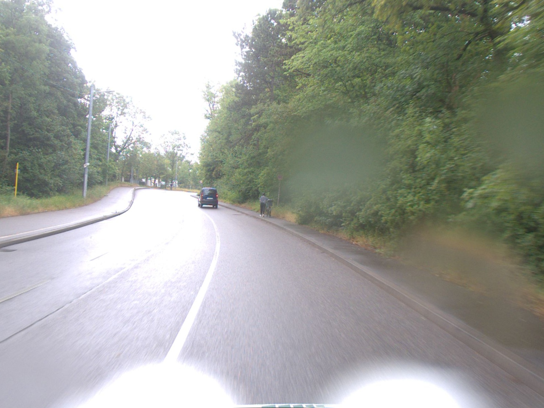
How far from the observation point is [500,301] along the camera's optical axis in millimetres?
7717

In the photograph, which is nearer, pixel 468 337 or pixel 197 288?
pixel 468 337

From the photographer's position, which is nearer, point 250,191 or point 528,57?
point 528,57

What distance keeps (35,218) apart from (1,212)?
199 cm

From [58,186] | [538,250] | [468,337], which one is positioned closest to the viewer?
[468,337]

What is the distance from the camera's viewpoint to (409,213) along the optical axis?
523 inches

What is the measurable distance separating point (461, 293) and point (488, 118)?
622 centimetres

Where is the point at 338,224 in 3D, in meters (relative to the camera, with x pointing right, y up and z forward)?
(2.67, -0.80, 22.18)

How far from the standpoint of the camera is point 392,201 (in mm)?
13538

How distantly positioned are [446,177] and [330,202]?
9.89m

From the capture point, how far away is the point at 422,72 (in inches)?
712

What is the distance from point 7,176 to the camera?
121ft

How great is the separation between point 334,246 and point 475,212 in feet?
18.7

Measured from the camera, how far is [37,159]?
127 ft

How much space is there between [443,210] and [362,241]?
17.7 ft

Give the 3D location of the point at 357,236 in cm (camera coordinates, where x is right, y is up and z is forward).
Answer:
(291, -105, 1877)

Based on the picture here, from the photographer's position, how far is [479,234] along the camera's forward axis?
1069cm

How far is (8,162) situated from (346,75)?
921 inches

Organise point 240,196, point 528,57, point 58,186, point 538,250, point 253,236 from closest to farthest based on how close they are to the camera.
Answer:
point 528,57, point 538,250, point 253,236, point 58,186, point 240,196

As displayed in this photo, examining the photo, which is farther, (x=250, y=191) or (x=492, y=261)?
(x=250, y=191)

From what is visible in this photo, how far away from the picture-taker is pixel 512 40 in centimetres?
667

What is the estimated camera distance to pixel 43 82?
1676 inches

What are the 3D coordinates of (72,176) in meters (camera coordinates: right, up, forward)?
(-15.62, 2.06, 43.11)
